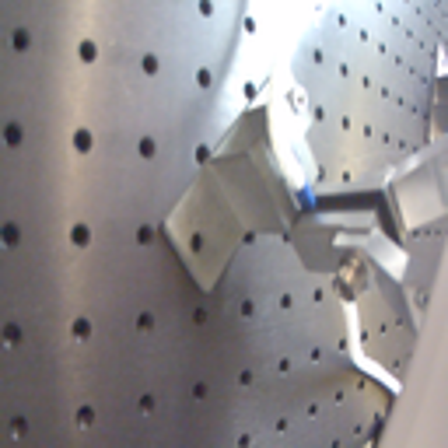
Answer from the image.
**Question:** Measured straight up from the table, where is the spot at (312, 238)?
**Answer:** 1.5in

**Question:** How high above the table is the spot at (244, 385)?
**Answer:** 0.0in

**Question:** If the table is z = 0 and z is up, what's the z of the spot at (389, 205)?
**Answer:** 2.6in

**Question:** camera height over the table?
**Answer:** 4.8in

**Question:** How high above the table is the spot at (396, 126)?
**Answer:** 0.0in

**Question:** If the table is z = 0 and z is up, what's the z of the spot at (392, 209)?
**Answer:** 2.6in

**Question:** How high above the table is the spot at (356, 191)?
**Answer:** 2.1in

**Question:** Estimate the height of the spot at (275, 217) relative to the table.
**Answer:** 1.0in

